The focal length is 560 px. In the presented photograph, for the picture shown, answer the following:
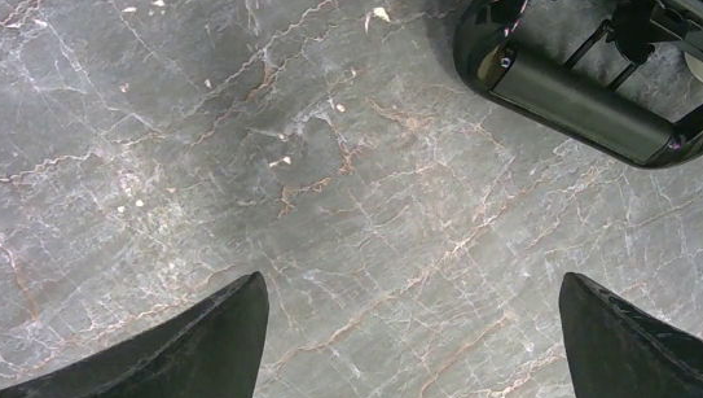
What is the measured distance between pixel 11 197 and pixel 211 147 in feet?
0.248

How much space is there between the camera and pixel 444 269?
0.875ft

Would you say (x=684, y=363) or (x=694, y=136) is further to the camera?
(x=694, y=136)

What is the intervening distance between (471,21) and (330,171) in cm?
8.5

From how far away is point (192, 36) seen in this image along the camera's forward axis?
0.226 metres

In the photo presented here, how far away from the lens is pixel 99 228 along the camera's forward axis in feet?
0.776

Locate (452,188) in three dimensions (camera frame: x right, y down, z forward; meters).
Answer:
(0.048, -0.005, 0.258)

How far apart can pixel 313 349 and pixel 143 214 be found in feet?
0.314

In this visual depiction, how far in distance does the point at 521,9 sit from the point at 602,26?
41mm

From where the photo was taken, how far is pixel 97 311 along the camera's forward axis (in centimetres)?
24.4

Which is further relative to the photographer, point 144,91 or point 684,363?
point 144,91

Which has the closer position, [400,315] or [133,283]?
[133,283]

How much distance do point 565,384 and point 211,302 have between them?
0.240 meters

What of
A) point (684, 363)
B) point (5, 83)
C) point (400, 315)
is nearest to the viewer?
point (684, 363)

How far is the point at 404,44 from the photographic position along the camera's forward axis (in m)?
0.240

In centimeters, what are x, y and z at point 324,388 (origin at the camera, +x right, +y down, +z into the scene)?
(-1.2, 9.1, 27.0)

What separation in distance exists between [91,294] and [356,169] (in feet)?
0.396

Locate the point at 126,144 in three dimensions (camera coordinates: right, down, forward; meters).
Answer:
(-0.087, -0.021, 0.231)

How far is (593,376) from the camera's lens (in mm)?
113

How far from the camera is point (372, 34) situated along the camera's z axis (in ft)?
0.777

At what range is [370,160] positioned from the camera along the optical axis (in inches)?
9.79

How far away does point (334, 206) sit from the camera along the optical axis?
251 mm

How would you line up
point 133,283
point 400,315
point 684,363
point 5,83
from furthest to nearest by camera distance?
point 400,315 → point 133,283 → point 5,83 → point 684,363
